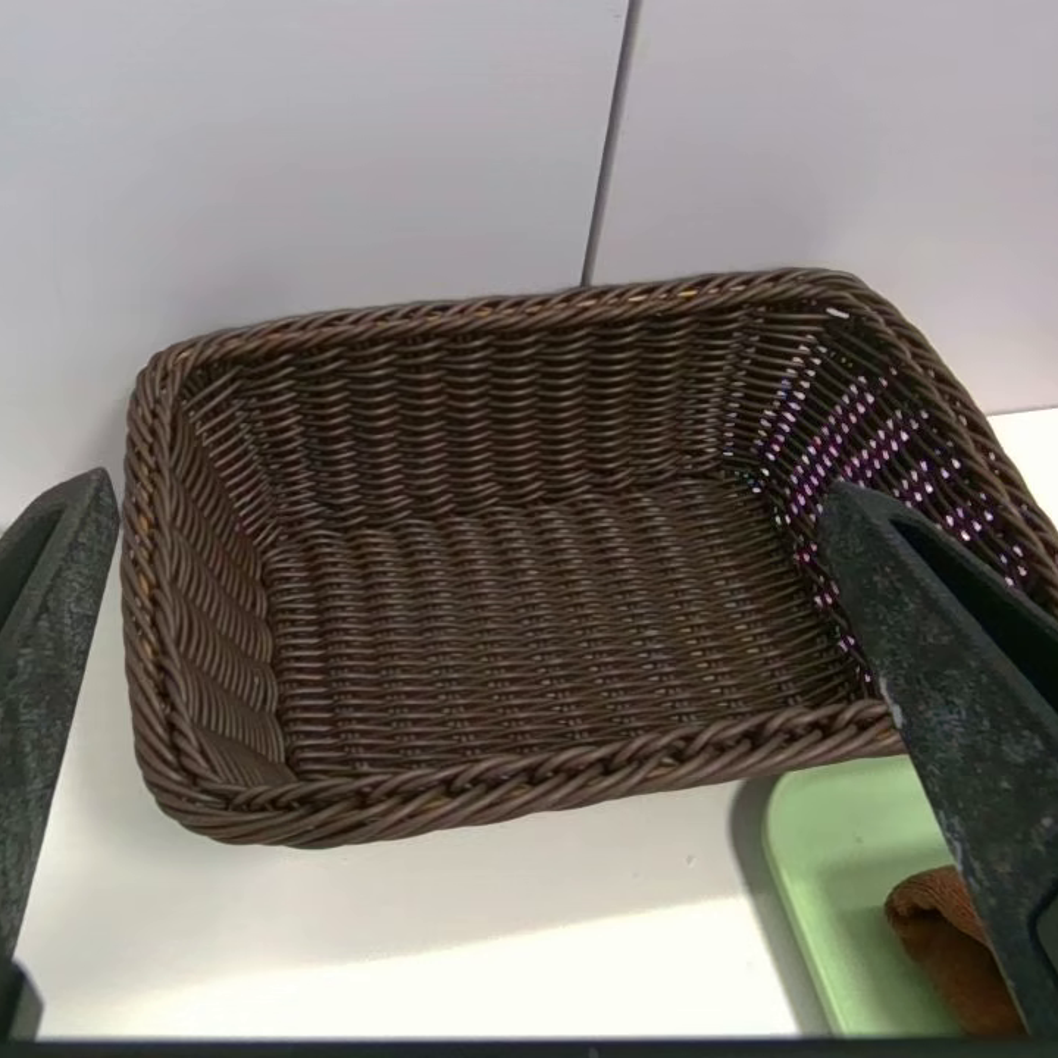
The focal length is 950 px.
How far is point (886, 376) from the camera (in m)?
0.36
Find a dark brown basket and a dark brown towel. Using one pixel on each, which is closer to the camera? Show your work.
Dark brown basket: at (482, 614), depth: about 39.2 cm
Dark brown towel: at (926, 908), depth: about 30.3 cm
Depths: 30.3 < 39.2
Closer: dark brown towel
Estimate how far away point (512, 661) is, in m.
0.38
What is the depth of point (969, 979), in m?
0.29
